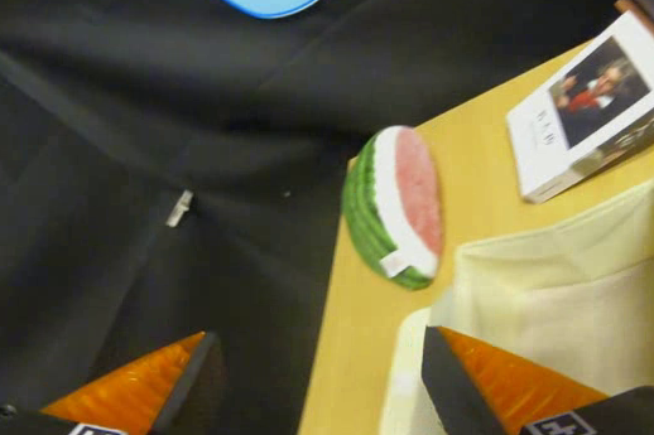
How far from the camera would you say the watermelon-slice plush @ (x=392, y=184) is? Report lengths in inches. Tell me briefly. The watermelon-slice plush @ (x=392, y=184) has a depth from the camera of 23.8 inches.
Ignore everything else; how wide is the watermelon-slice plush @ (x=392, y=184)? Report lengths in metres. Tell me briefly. The watermelon-slice plush @ (x=392, y=184) is roughly 0.148 metres across.
